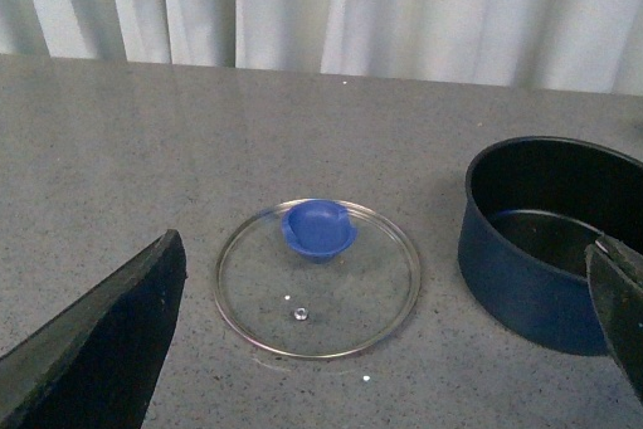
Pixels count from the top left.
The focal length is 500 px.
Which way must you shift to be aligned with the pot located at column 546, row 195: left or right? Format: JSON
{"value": "right"}
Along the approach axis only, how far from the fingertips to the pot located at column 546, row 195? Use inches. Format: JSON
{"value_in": 12.0}
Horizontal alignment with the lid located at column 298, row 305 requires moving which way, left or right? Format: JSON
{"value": "left"}
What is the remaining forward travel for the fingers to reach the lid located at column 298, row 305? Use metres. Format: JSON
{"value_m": 0.197}
